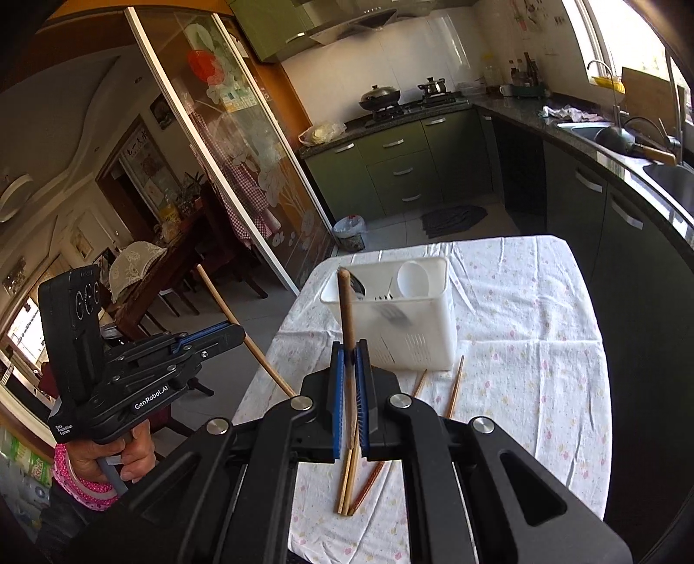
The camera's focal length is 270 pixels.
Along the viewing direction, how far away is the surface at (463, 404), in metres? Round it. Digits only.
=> 0.30
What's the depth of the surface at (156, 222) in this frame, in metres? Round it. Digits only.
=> 3.19
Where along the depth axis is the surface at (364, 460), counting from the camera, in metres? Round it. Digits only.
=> 0.30
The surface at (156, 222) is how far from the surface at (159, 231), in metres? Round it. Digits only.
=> 1.76
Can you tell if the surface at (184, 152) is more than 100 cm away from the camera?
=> Yes
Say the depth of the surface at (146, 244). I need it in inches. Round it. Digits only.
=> 64
